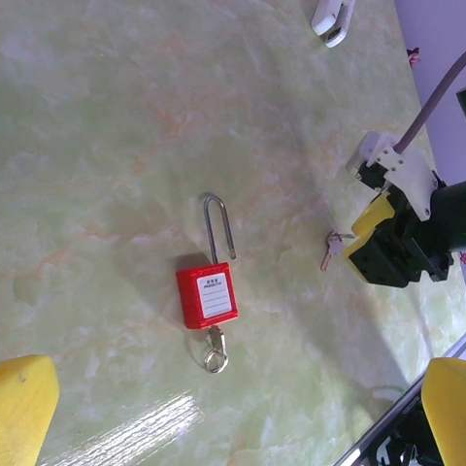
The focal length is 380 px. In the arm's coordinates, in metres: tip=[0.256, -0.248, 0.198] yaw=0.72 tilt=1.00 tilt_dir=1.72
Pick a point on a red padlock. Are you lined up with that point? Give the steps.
Red padlock: at (208, 296)
Spot straight below the gripper: (48, 341)
Offset right in the picture ≈ 0.104 m
Offset up in the picture ≈ 0.034 m
Picture right, in the arm's axes = (cos(yaw), sin(yaw)) = (cos(0.72), sin(0.72)) = (0.752, 0.659)
Picture up, in the arm's axes = (-sin(yaw), cos(yaw)) = (-0.659, 0.752)
Move = offset right × picture right + offset up × picture up = 0.104 × (0.752, 0.659) + 0.034 × (-0.659, 0.752) = (0.056, 0.094) m
Target = tip + move = (0.256, -0.248) + (0.056, 0.094) = (0.312, -0.154) m
Length of the move = √(0.056² + 0.094²) = 0.109 m
Lined up (within 0.02 m)? 0.109 ≥ 0.02, so no
